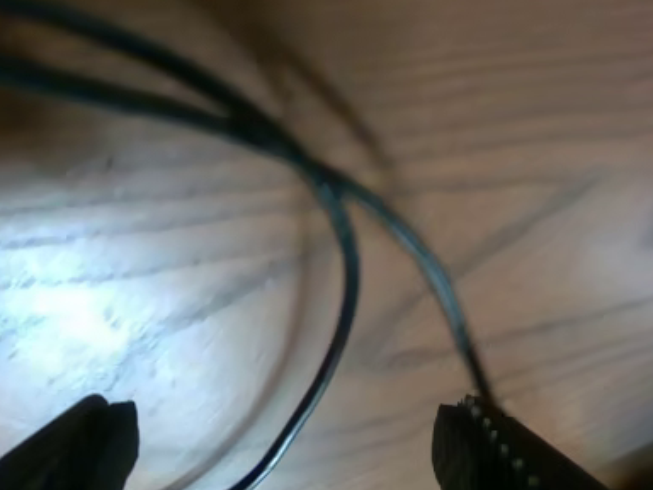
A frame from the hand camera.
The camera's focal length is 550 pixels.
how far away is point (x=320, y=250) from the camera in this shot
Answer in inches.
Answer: 7 inches
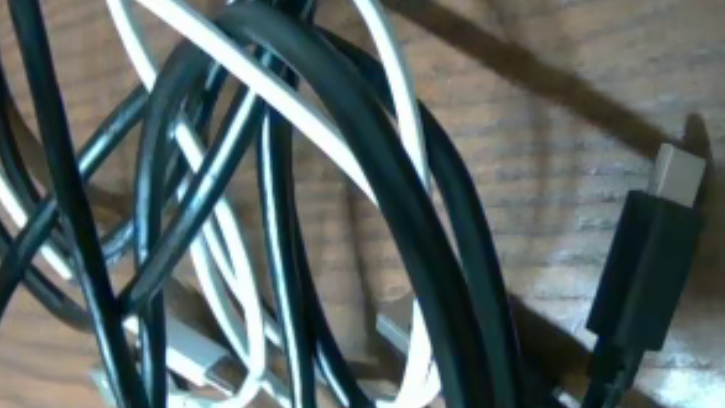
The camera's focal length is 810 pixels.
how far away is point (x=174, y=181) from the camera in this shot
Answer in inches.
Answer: 6 inches
